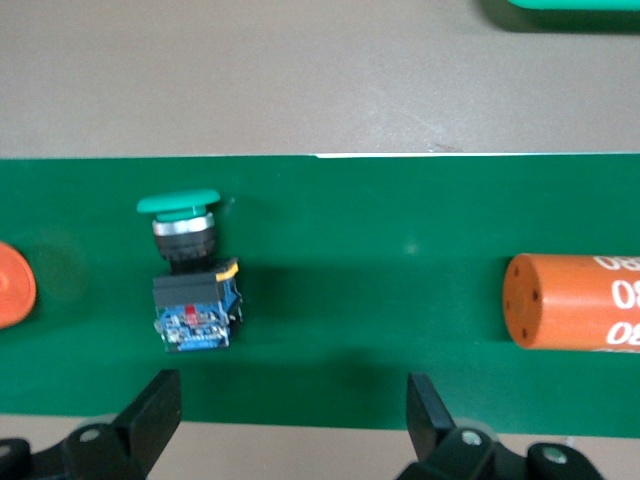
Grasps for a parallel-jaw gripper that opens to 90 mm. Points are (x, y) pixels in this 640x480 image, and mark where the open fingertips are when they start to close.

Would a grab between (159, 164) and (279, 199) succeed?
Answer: No

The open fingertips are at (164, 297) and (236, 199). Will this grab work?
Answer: No

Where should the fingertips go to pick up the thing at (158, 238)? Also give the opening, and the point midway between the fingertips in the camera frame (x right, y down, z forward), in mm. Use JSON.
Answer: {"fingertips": [[149, 275], [254, 254]], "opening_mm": 57, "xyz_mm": [-63, 12, 201]}

